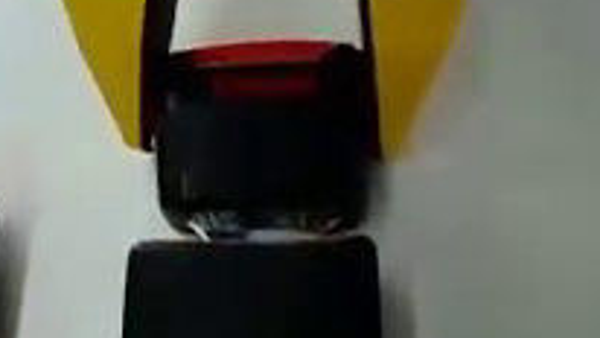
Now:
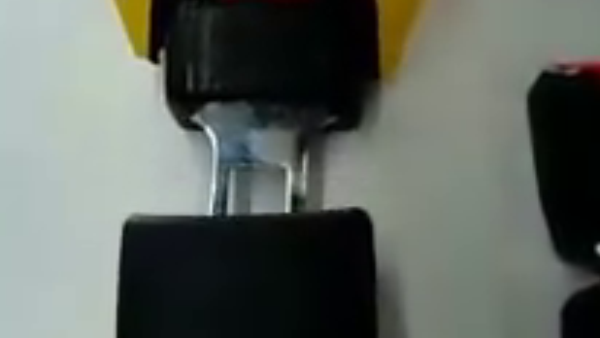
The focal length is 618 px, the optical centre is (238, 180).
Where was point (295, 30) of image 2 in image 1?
moved
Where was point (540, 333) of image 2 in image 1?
hidden
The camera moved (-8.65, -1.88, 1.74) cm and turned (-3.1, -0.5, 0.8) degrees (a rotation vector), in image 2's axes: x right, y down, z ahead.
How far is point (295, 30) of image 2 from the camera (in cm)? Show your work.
In image 1: it moved, so can't triangulate
Depth by eye ≈ 14.4 cm
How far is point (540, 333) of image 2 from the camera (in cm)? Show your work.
In image 1: hidden, so can't triangulate
Depth by eye ≈ 13.0 cm
